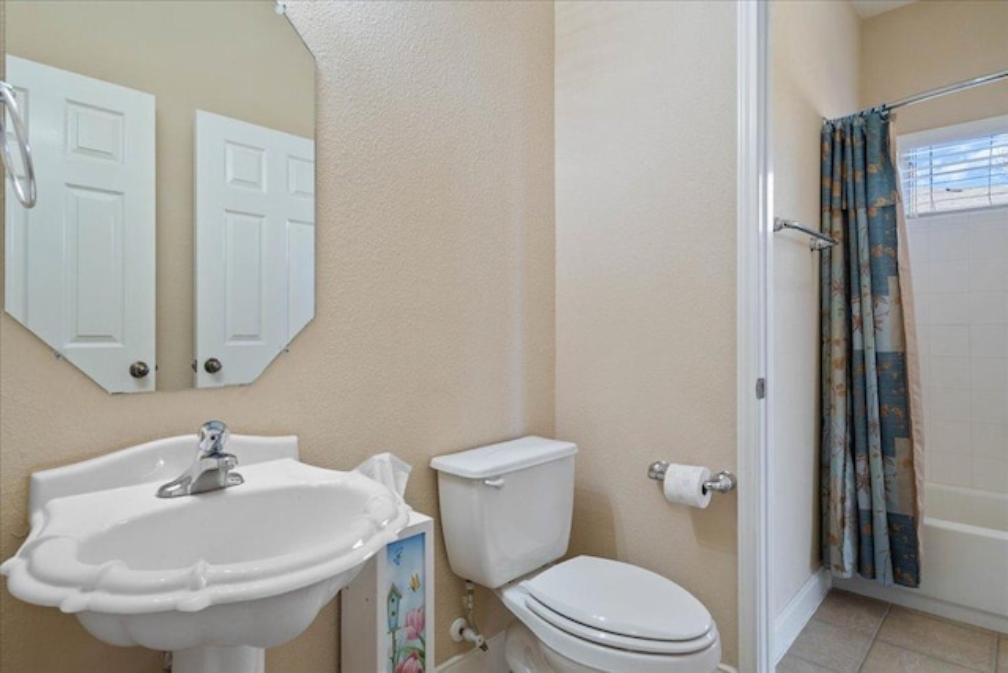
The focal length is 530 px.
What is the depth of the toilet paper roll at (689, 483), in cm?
154.2
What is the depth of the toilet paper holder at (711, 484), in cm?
153.0
